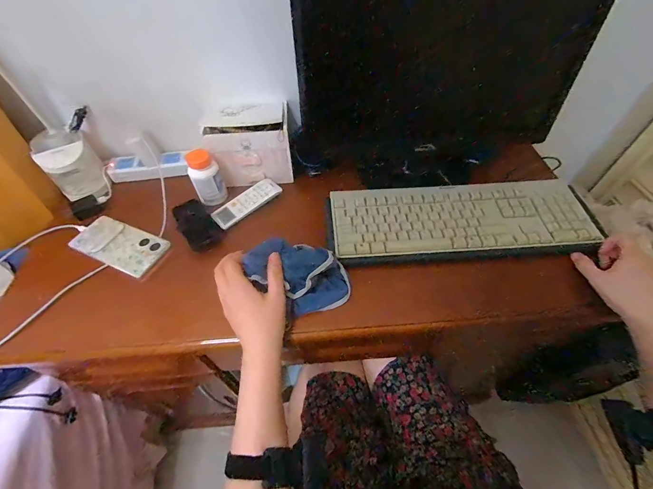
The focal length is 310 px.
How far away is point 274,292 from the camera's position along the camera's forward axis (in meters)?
0.40

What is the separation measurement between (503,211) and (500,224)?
0.04 metres

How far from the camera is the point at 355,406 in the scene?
0.55 m

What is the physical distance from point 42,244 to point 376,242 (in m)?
0.57

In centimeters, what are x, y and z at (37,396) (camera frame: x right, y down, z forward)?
(-51.7, 27.3, 55.1)

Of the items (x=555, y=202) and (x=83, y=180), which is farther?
(x=83, y=180)

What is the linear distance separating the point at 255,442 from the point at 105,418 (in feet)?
1.85

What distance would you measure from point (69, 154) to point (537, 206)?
2.727 ft

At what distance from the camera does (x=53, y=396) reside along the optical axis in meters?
0.56

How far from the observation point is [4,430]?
1.697 feet

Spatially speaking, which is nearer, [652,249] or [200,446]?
[652,249]

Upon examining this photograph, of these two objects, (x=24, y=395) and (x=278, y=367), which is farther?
(x=24, y=395)

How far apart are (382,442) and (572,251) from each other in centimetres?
42.2

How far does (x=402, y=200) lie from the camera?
1.814 feet

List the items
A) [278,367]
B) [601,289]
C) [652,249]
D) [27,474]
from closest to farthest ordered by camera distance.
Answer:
[278,367], [601,289], [27,474], [652,249]

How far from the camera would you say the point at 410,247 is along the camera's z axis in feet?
1.62

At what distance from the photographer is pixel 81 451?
0.62 meters

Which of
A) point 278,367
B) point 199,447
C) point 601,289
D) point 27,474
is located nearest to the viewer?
point 278,367

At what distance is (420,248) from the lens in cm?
49.6

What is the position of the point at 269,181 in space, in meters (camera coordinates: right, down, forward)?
(-0.112, -0.123, 0.600)

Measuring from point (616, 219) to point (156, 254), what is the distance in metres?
0.89

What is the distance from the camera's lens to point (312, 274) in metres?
0.42

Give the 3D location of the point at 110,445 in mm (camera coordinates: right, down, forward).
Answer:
(-493, 459, 701)
